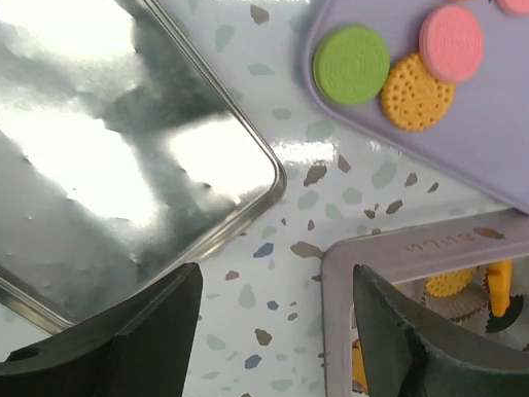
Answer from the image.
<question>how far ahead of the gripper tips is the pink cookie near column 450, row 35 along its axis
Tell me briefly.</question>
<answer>Approx. 14.7 cm.</answer>
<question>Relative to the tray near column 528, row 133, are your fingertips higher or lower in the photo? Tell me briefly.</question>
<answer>The fingertips are lower in the photo.</answer>
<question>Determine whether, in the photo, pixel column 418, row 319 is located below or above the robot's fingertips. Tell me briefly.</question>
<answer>In the photo, pixel column 418, row 319 is below the robot's fingertips.</answer>
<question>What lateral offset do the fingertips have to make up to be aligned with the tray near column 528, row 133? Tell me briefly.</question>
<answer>Estimate: 17.7 cm to the right.</answer>
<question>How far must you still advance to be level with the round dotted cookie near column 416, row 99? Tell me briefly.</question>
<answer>About 13.0 cm along the axis.</answer>
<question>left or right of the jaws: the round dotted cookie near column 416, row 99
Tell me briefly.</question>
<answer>From what I can see, right.</answer>
